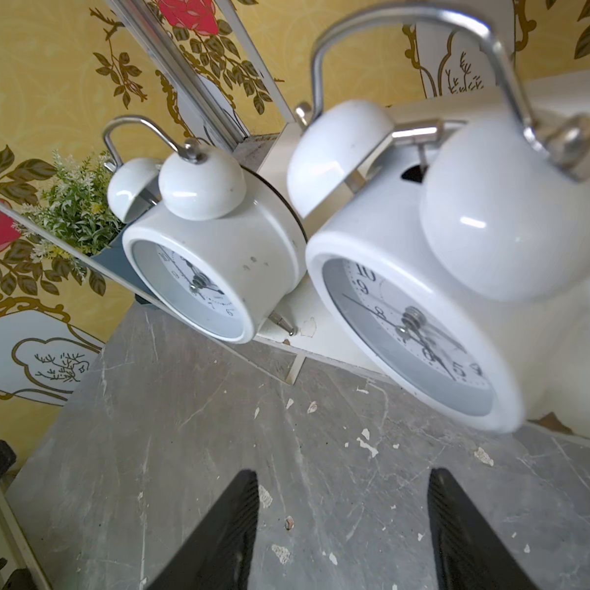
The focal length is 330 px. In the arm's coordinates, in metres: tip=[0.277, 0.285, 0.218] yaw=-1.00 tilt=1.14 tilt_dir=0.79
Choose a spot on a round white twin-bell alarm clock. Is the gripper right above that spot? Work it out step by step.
Round white twin-bell alarm clock: at (213, 234)
Spot straight below the gripper: (456, 529)
Gap right in the image ≈ -0.050 m
Gap up in the image ≈ 0.093 m
Image right, in the arm's axes = (cos(yaw), sin(yaw)) = (cos(-1.00), sin(-1.00)) = (0.540, -0.841)
Image up, in the arm's axes = (-sin(yaw), cos(yaw)) = (0.841, 0.540)
Move = gap right * image right + gap up * image up = -0.050 * (0.540, -0.841) + 0.093 * (0.841, 0.540) = (0.051, 0.092) m
Goal = tip + move = (0.277, 0.285) + (0.051, 0.092) = (0.328, 0.377) m
Distance to move = sqrt(0.051^2 + 0.092^2) = 0.105 m
Lined up (within 0.02 m)? 0.105 >= 0.02, so no
